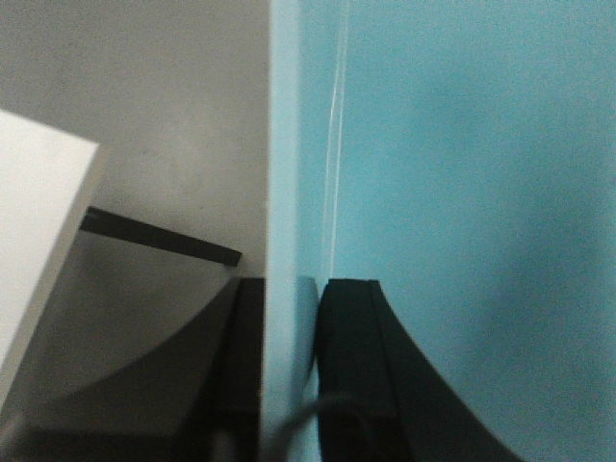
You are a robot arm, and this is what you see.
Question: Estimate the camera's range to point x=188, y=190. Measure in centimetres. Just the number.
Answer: 114.0

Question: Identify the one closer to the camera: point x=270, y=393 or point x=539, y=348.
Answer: point x=270, y=393

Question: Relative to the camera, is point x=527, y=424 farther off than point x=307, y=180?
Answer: Yes

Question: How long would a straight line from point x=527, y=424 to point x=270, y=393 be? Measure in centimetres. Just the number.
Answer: 16.0

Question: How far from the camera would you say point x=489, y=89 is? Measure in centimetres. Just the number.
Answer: 21.2

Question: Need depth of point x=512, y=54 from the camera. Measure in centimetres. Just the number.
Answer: 21.0

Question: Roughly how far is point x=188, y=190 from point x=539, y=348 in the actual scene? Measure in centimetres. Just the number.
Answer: 101.7

